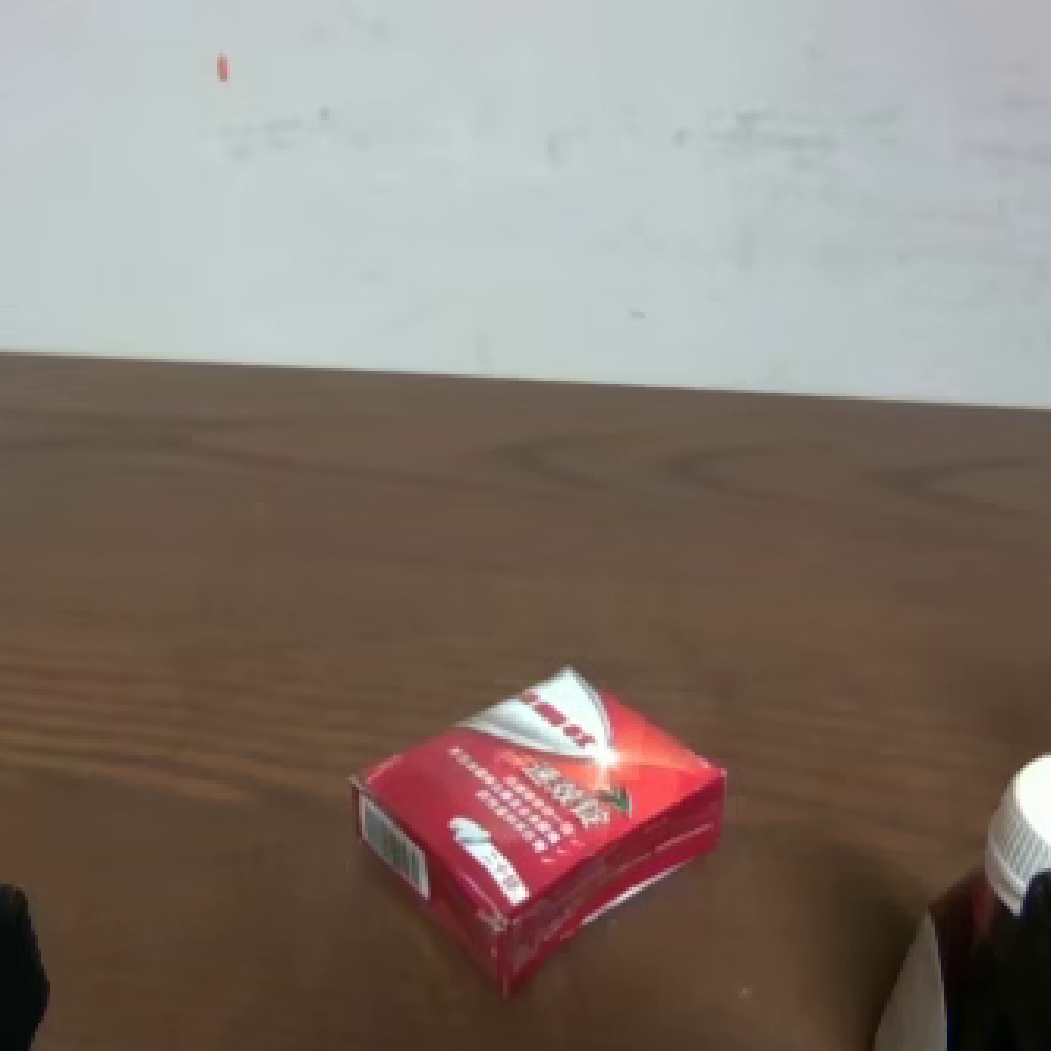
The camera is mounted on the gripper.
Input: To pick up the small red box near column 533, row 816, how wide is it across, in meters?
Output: Looks like 0.086 meters.
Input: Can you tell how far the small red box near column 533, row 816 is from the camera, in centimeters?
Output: It's 27.8 centimeters away.
